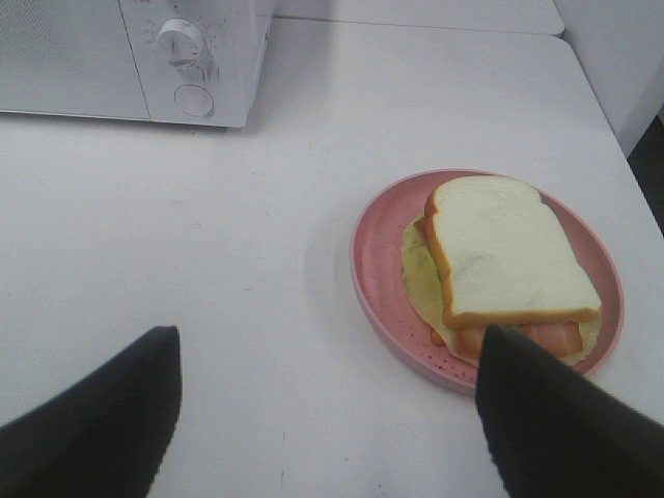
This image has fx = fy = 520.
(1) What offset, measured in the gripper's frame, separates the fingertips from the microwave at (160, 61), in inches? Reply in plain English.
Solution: To get to the microwave: 6 inches left, 2 inches up and 15 inches forward.
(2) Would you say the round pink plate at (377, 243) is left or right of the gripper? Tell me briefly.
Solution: right
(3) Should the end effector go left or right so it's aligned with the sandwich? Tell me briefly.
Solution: Right!
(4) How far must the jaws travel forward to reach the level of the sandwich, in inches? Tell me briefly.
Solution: 10 inches from the fingertips.
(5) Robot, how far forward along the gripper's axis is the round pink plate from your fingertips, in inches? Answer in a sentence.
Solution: That'd be 12 inches.
